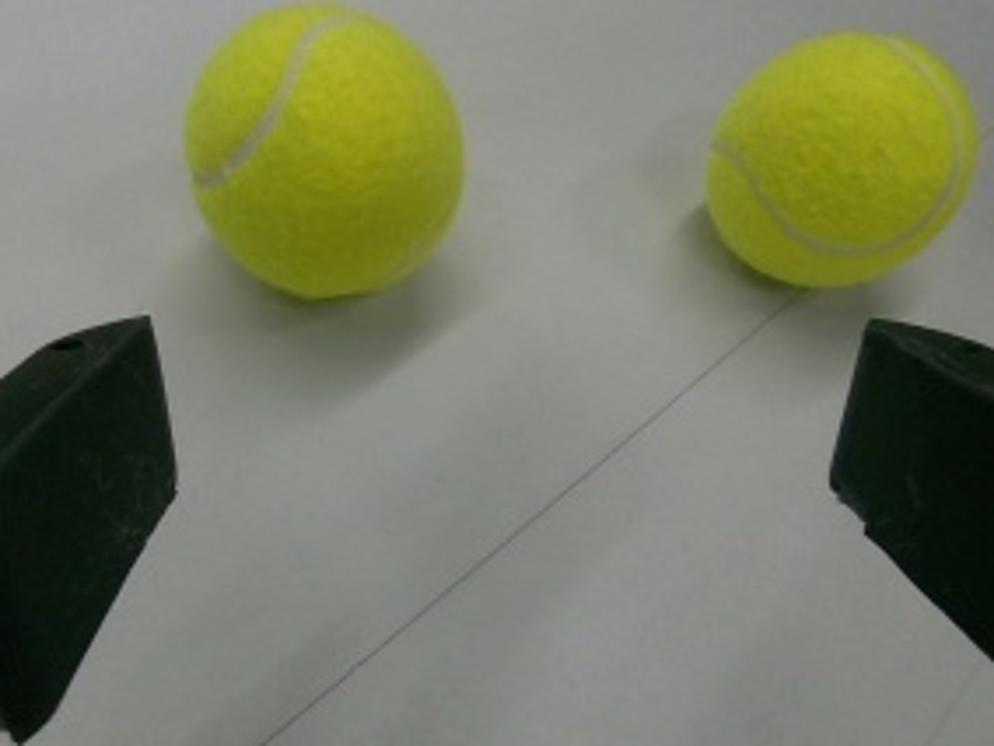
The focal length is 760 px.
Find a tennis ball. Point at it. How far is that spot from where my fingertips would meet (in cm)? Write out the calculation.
Where the fingertips would meet: at (487, 387), depth ~ 10.8 cm
Tennis ball: at (323, 120), depth ~ 15.1 cm
Forward = object depth - fingertip depth = 15.1 - 10.8 = 4.3 cm
Right of the fingertips ~ -3.1 cm
Down from the fingertips ~ -5.5 cm
Total distance = sqrt(forward**2 + right**2 + down**2) = sqrt(4.3**2 + (-3.1)**2 + (-5.5)**2) = 7.6 cm
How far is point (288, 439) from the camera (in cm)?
17.9
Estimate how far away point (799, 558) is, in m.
0.181
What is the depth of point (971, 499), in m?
0.077
